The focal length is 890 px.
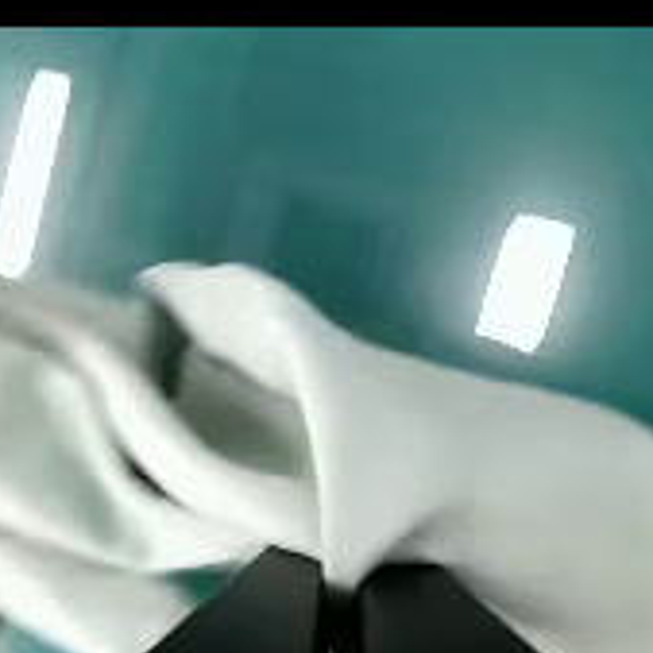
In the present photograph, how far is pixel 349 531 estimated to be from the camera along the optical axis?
12.9 centimetres

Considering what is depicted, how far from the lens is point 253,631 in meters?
0.111

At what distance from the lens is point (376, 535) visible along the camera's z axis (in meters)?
0.129

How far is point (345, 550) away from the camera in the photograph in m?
0.129

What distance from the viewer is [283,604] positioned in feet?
0.393

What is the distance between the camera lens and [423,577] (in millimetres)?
129

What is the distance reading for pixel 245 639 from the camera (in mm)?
109

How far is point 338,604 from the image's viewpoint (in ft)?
0.428
